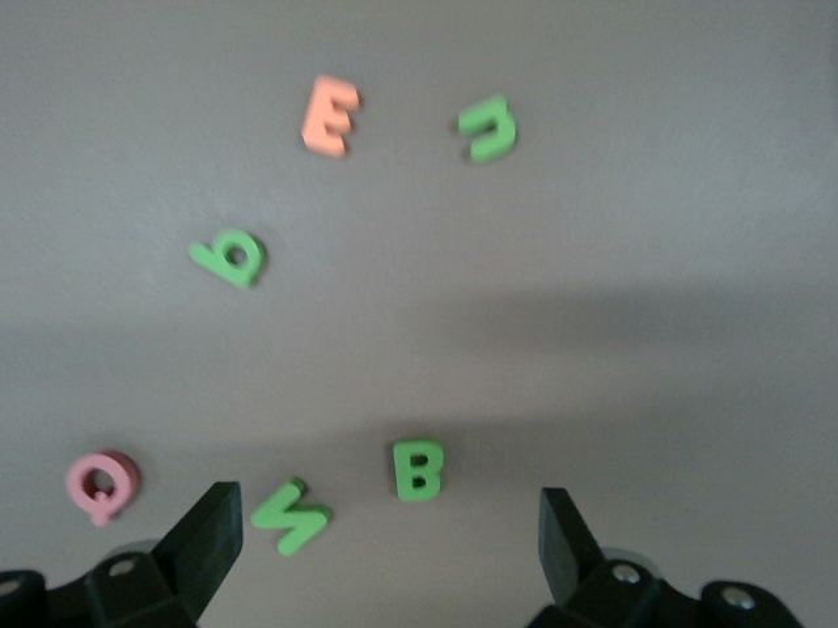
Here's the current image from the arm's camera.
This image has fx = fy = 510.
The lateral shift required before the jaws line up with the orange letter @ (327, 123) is 3.5 cm to the left.
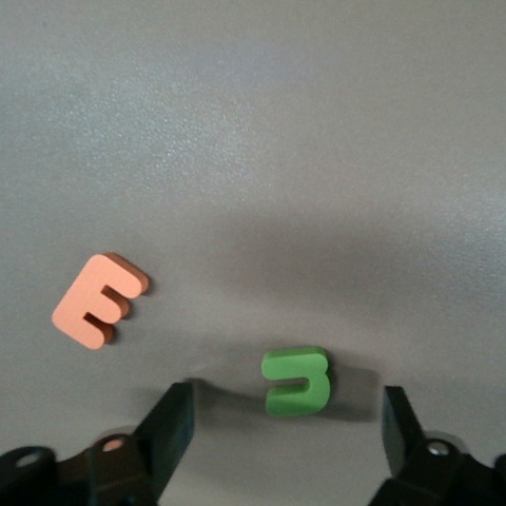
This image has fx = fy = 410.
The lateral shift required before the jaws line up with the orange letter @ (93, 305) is 6.6 cm to the left.
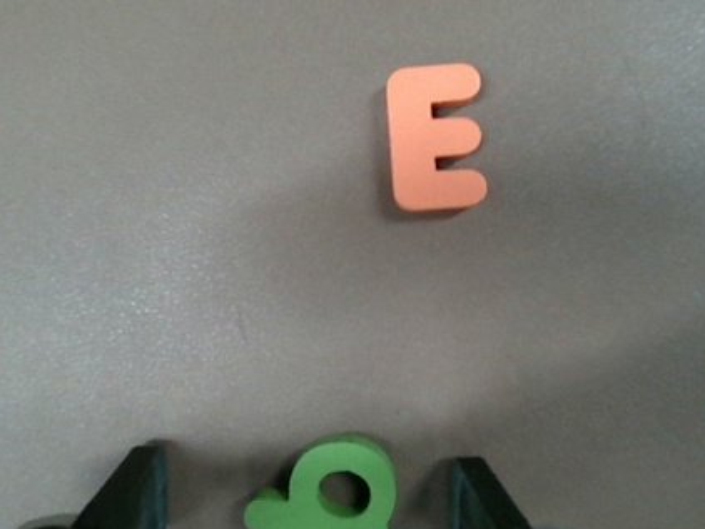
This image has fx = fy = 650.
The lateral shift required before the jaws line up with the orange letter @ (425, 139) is 2.7 cm to the right.
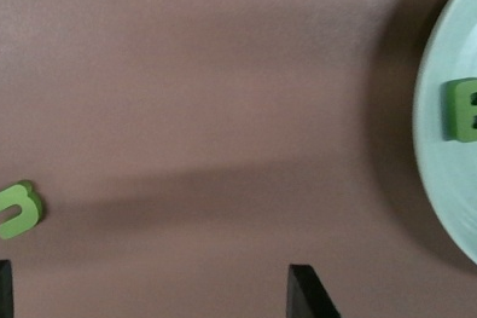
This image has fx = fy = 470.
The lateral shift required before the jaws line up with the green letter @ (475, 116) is 15.8 cm to the right.
